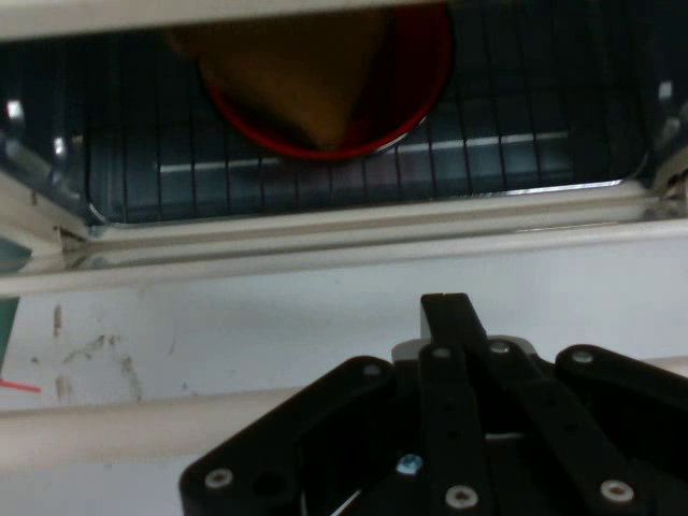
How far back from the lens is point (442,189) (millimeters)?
488

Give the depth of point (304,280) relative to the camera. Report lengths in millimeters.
491

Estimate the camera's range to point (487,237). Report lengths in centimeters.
42.1

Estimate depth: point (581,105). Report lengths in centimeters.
48.3

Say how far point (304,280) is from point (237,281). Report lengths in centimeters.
5.1

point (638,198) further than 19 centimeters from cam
yes

